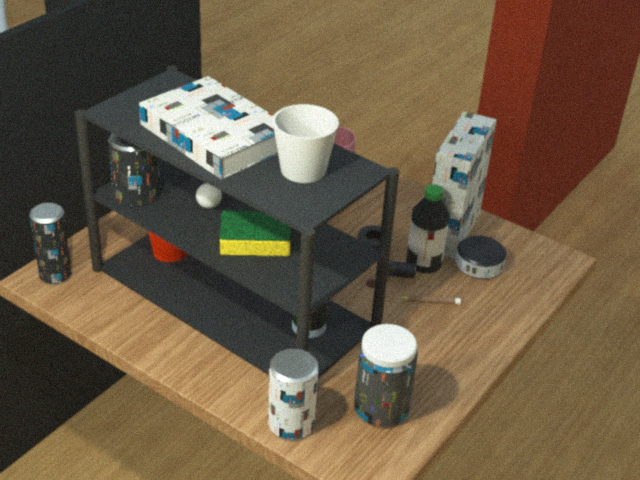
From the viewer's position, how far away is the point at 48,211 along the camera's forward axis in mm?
1619

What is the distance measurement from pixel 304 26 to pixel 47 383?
2158mm

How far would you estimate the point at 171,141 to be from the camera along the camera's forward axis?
1.472m

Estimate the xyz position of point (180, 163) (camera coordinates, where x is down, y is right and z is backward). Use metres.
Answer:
(-0.108, -0.197, -1.440)

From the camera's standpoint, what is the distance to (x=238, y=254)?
151.7 centimetres

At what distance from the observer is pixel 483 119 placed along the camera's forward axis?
69.80 inches

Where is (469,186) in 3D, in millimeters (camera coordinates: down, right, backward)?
(-90, 251, -1715)

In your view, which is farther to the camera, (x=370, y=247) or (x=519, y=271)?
(x=519, y=271)

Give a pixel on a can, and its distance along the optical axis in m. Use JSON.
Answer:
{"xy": [292, 394], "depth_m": 1.383}

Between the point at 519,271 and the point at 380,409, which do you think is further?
the point at 519,271

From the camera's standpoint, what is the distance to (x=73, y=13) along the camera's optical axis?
1831 millimetres

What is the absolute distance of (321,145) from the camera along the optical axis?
137.4 centimetres

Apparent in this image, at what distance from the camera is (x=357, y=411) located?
1.478 meters

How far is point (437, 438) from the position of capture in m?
1.460

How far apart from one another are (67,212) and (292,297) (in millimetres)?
755

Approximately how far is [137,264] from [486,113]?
3.943 ft

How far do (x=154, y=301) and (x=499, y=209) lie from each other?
132.1cm

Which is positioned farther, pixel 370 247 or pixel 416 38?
pixel 416 38

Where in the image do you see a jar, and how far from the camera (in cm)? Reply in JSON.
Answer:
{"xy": [385, 375], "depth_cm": 140.2}
